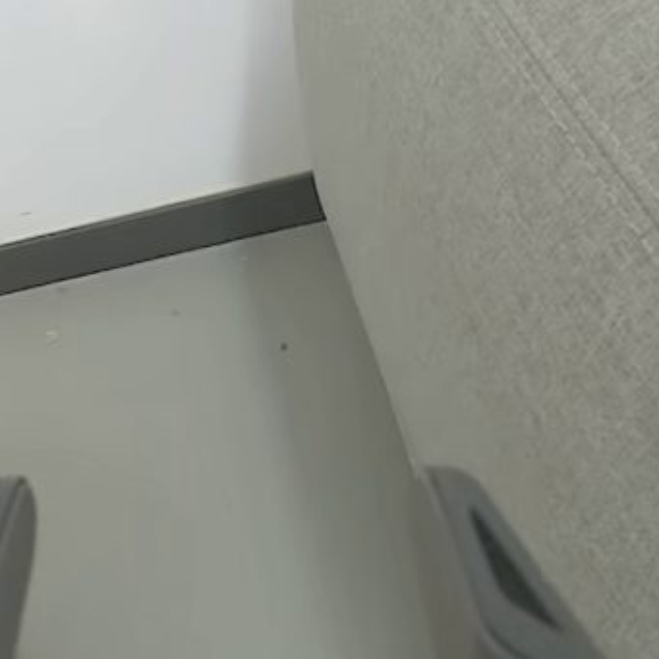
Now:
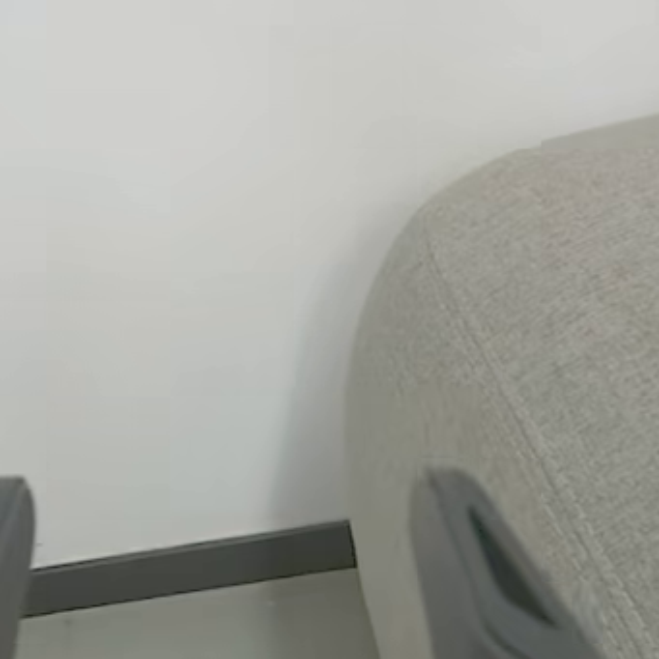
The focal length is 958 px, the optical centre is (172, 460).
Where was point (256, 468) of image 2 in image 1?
[222, 122]
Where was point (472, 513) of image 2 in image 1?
on the gripper
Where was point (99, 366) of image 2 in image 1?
[70, 10]
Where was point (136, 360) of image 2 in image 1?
[104, 2]
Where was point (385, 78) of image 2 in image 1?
out of view
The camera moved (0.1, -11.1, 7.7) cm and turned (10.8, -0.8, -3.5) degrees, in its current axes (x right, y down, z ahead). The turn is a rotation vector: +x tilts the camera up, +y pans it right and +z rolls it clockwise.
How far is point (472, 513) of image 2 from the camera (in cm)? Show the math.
Match in image 1: it moves with the camera, so can't triangulate
Depth ~ 9.5 cm
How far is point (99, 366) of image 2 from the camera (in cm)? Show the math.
Match in image 1: (70, 10)
Lens distortion: small
With the camera's turn undone = (70, 10) rotated by (-10.8, 0.8, 3.5) degrees = (110, 211)
Parallax in y = 211 - 366 = -155 px
Pixels from centre = 211 - 460 = -249 px
Depth = (focal length * move down - pixels from centre * move ahead) / parallax = (958 * (-11.1) - (-249) * 7.7) / (-155) = (-10633.8 - (-1917.3)) / (-155) = -8716.5 / (-155) = 56.2 cm
